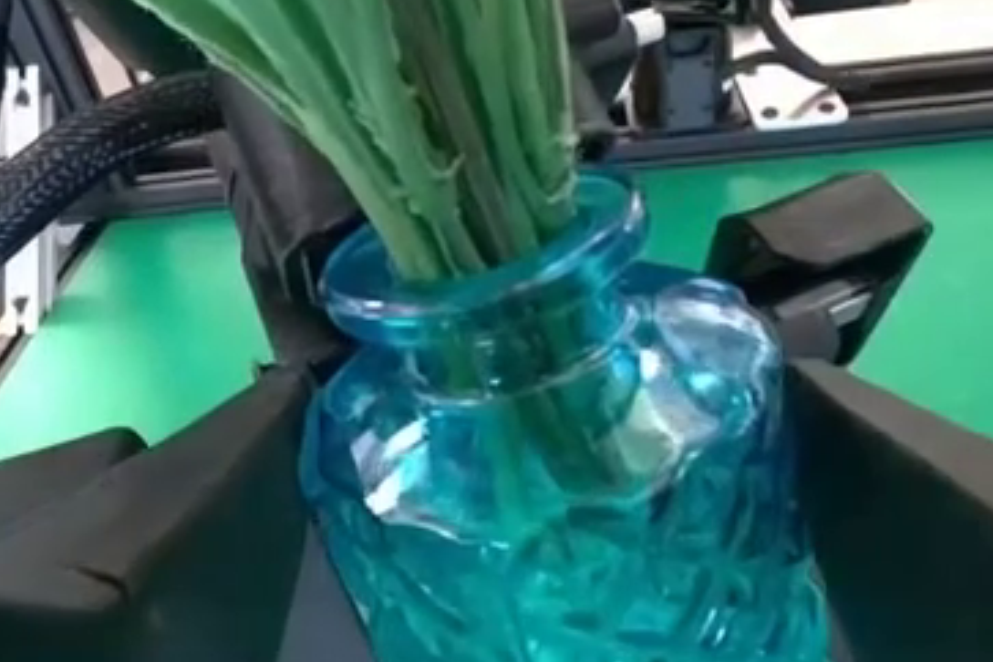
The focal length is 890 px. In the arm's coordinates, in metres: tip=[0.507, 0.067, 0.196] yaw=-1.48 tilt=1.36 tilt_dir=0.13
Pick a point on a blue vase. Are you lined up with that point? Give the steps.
Blue vase: at (551, 499)
Spot straight below the gripper: (540, 411)
Offset right in the image ≈ 0.001 m
Offset up in the image ≈ -0.023 m
Image right, in the arm's axes = (cos(yaw), sin(yaw)) = (cos(-1.48), sin(-1.48)) = (0.091, -0.996)
Image up, in the arm's axes = (-sin(yaw), cos(yaw)) = (0.996, 0.091)
Move = offset right × image right + offset up × image up = 0.001 × (0.091, -0.996) + (-0.023) × (0.996, 0.091) = (-0.023, -0.003) m
New position = tip + move = (0.507, 0.067) + (-0.023, -0.003) = (0.484, 0.064) m
Distance to move = √((-0.023)² + (-0.003)²) = 0.023 m
Lined up (within 0.02 m)? 0.023 ≥ 0.02, so no
